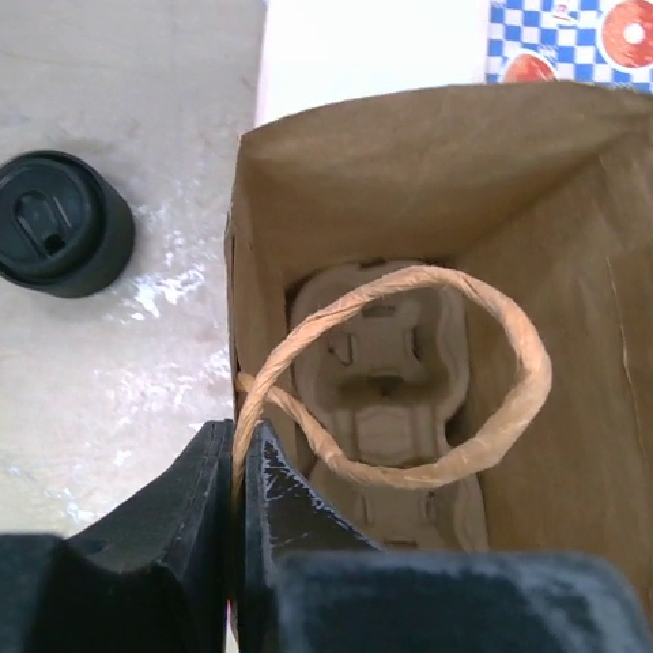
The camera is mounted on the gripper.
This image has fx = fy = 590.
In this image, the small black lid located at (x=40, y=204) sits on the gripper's left.
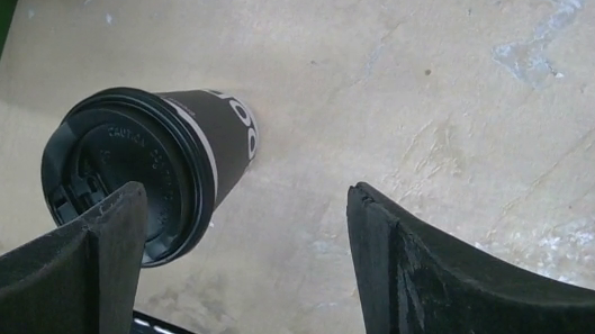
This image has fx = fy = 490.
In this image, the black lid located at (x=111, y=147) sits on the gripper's left.
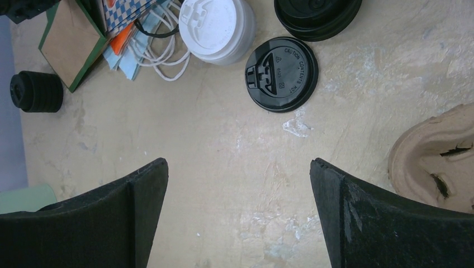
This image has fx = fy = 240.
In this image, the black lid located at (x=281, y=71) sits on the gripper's right.
